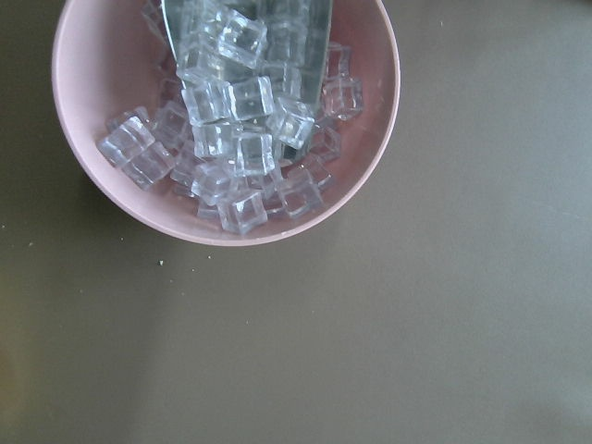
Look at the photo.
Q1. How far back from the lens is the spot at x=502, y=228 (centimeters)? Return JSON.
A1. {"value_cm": 37.4}

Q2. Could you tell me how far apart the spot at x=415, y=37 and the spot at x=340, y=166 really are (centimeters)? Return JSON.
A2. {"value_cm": 14.9}

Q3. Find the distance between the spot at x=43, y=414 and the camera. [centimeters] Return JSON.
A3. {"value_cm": 33.2}

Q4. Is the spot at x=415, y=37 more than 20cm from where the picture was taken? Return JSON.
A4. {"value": true}

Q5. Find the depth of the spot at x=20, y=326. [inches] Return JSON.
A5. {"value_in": 12.9}

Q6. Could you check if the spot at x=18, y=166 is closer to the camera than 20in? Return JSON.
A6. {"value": true}

